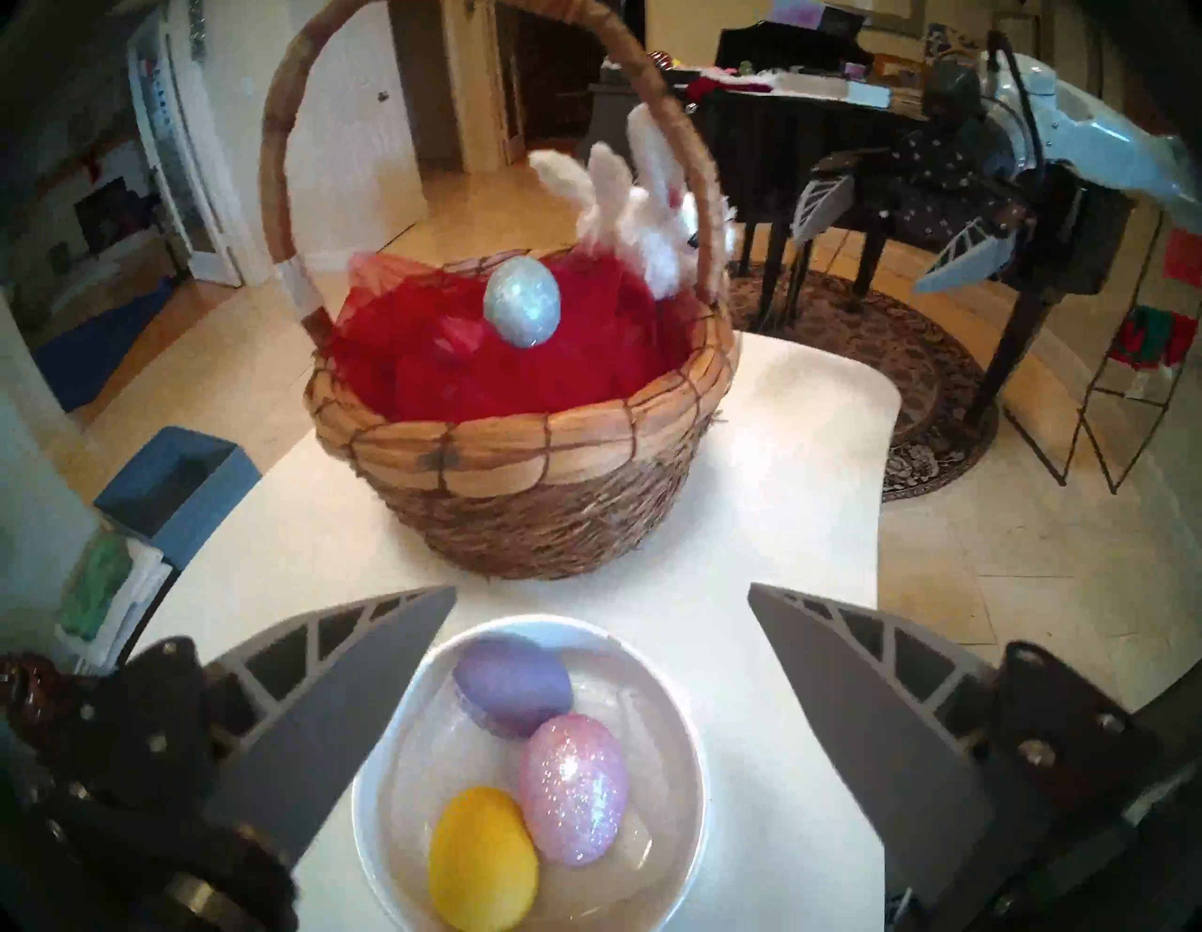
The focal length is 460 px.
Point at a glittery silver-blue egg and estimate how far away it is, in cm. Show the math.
Location: (523, 300)
Edges: (494, 270), (553, 334)
Size in the image = √((553 - 494)² + (334 - 270)²) = 87 px
Actual size ≈ 4.4 cm
Depth = focal length · actual size / size in the image = 460 · 4.4 / 87 = 23.3 cm
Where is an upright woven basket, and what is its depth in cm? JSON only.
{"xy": [520, 455], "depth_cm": 17.9}
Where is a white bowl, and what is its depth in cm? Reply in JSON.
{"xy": [683, 749], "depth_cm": 17.2}
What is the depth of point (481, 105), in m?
3.633
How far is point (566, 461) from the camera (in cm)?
18.3
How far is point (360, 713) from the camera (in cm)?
7.4
